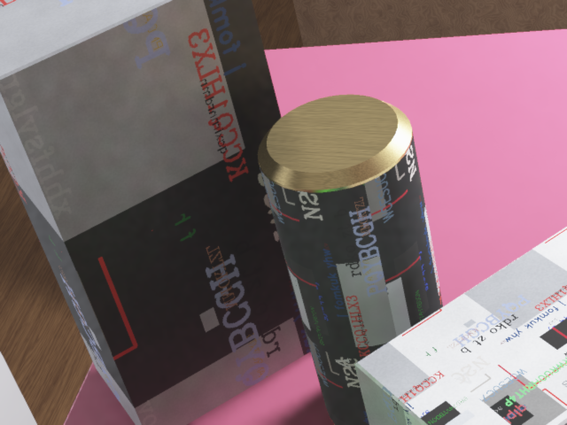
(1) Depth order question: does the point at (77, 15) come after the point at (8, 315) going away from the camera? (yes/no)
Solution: No
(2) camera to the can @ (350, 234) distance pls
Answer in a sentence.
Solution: The can @ (350, 234) sits about 38.3 centimeters away.
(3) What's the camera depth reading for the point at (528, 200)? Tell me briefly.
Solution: Somewhere near 55.2 centimeters.
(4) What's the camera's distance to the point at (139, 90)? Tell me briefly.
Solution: Roughly 40.0 centimeters.
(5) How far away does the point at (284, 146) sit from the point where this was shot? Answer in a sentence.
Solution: It's 38.9 centimeters away.
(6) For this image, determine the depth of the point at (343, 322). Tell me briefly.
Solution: 41.0 centimeters from the camera.
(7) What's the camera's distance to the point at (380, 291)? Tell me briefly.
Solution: 40.0 centimeters.
